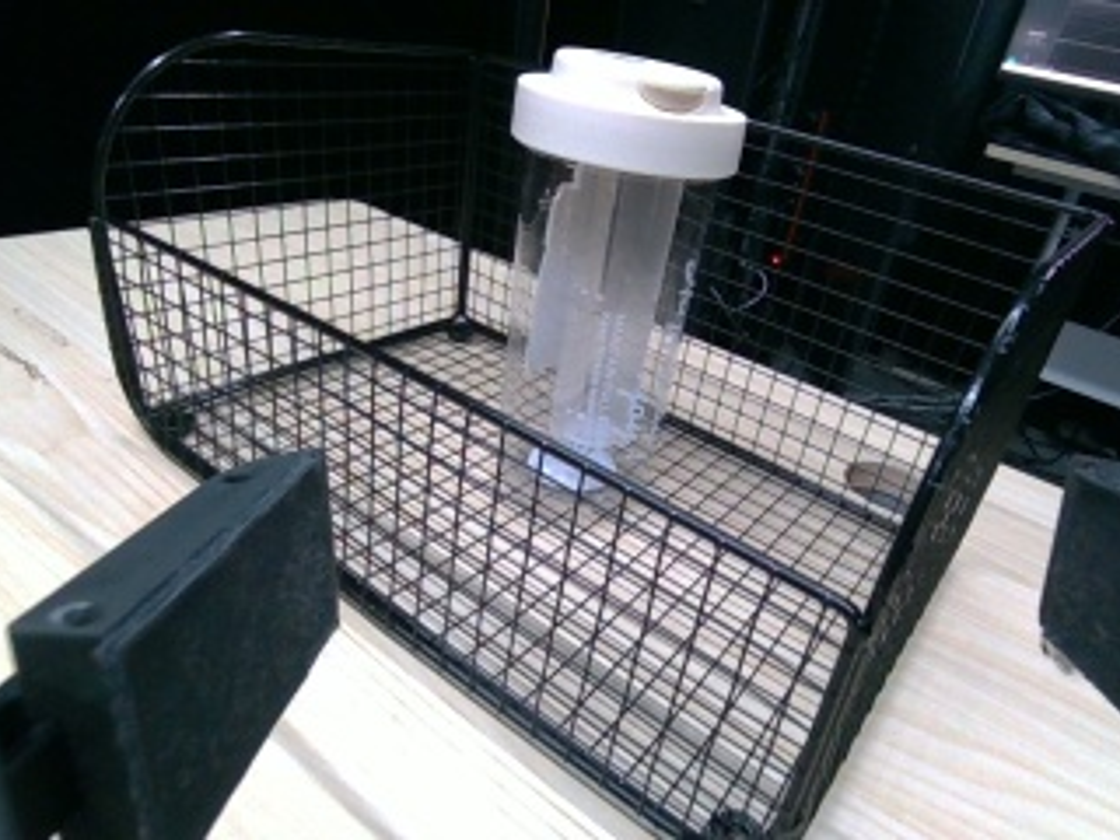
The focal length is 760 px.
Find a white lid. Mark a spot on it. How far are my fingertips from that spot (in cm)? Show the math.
Where the fingertips would meet: at (671, 464), depth ≈ 11.2 cm
White lid: at (621, 113), depth ≈ 24.3 cm
Forward = object depth - fingertip depth = 24.3 - 11.2 = 13.1 cm
Right of the fingertips ≈ -0.6 cm
Down from the fingertips ≈ -10.4 cm
Distance = √(forward² + right² + down²) = √(13.1² + (-0.6)² + (-10.4)²) = 16.7 cm
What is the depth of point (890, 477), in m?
0.412
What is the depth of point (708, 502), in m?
0.363
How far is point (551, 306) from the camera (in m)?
0.288
